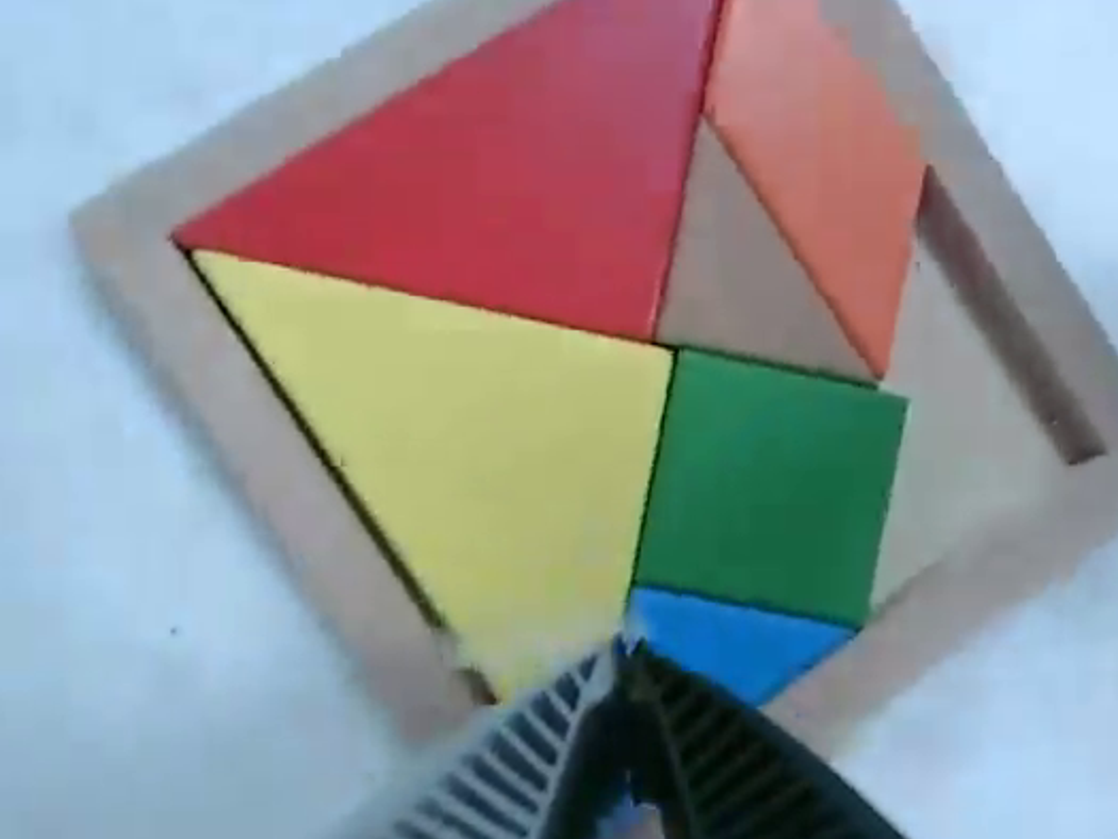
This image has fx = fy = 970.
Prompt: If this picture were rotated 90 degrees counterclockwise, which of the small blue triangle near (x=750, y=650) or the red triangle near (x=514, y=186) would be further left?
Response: the red triangle

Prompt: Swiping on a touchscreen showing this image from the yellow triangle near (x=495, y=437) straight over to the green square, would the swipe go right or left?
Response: right

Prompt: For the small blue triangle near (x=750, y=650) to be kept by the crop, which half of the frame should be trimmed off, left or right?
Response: left

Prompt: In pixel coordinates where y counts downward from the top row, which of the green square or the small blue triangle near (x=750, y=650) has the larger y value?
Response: the small blue triangle

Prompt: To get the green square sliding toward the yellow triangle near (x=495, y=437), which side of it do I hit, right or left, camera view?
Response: right

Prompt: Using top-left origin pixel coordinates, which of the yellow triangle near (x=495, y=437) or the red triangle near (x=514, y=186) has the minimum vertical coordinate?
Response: the red triangle

